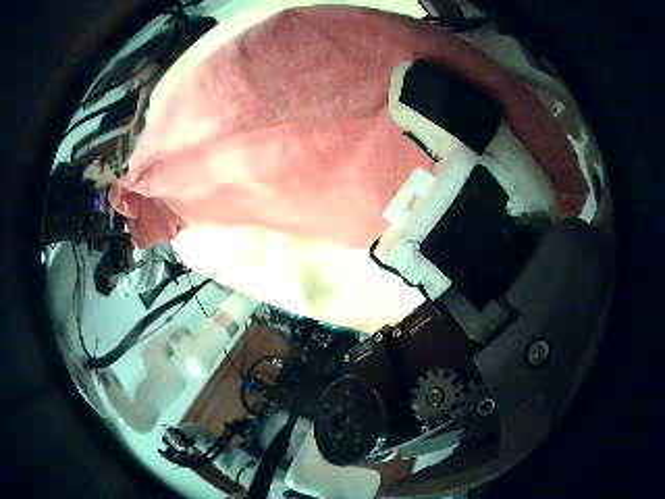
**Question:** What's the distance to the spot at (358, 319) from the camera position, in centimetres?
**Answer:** 31.4

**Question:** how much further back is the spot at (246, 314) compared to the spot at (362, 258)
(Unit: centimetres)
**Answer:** 19.2

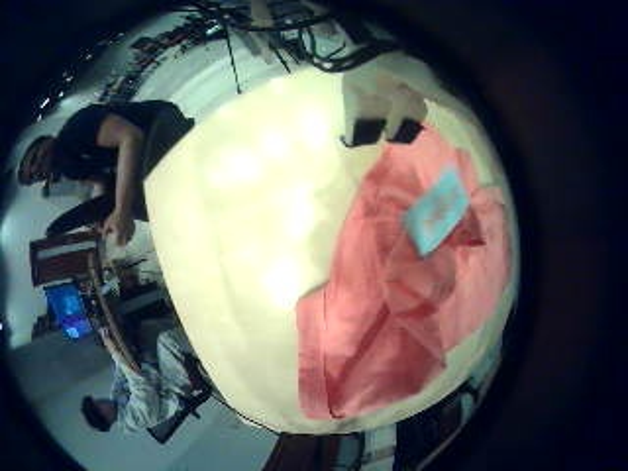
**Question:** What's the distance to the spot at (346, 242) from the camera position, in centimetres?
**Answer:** 13.4

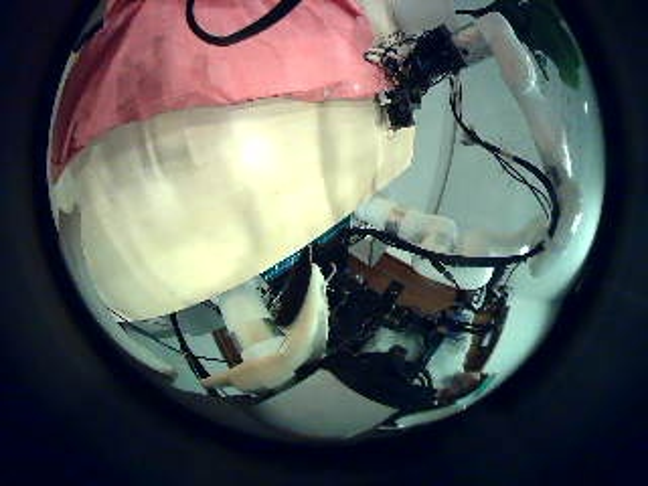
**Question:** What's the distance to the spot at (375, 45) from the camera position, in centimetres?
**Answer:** 31.2

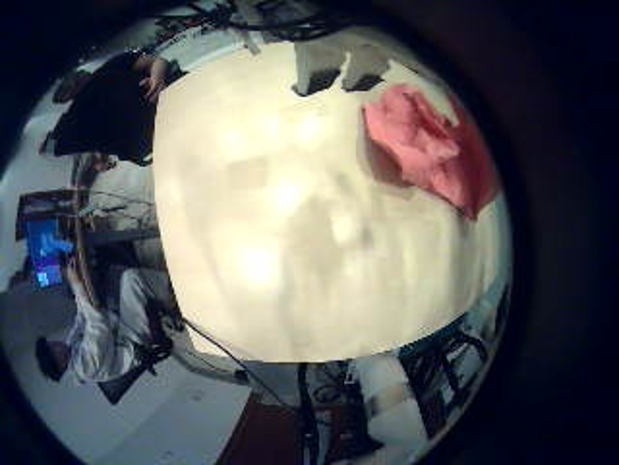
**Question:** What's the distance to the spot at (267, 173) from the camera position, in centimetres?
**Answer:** 19.5

